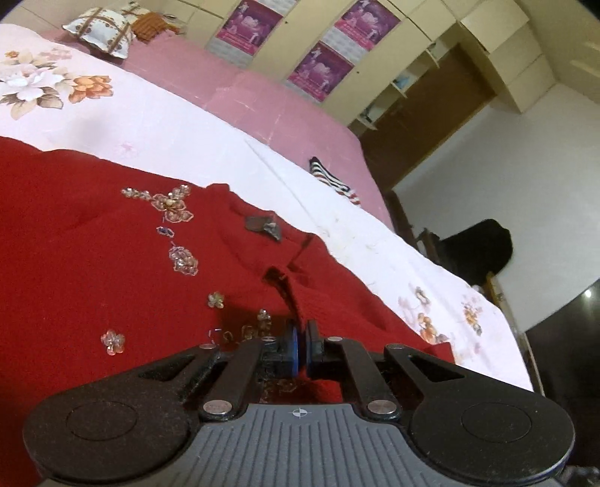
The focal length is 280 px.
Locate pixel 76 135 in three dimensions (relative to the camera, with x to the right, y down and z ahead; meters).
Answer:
(-0.225, -0.124, 0.191)

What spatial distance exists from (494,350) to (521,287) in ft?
5.636

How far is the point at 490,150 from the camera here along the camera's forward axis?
2.354 m

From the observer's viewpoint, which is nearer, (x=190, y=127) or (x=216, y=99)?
(x=190, y=127)

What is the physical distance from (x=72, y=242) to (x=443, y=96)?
11.170ft

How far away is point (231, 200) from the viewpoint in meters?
0.275

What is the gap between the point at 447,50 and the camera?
200.9 cm

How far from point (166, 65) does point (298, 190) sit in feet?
3.978

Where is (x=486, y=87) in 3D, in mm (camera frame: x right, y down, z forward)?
(2181, -2024, 2260)

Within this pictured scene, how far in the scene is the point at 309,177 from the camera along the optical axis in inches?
17.05

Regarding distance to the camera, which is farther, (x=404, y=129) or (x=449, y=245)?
(x=404, y=129)

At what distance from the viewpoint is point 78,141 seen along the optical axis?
0.189 m

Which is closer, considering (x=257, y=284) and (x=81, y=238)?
(x=81, y=238)

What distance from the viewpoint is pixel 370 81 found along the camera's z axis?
205.9cm

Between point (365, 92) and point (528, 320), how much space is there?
7.707ft

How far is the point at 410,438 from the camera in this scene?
0.049 m

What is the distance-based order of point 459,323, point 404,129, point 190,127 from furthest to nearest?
point 404,129
point 459,323
point 190,127

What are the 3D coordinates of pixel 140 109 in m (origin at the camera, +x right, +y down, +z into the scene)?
(-0.200, -0.187, 0.271)

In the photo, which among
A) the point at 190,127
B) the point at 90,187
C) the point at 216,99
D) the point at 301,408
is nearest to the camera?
the point at 301,408

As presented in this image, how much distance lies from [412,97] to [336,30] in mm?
1215

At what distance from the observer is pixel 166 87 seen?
0.876m

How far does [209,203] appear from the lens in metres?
0.253

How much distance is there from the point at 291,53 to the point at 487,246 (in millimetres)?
2314
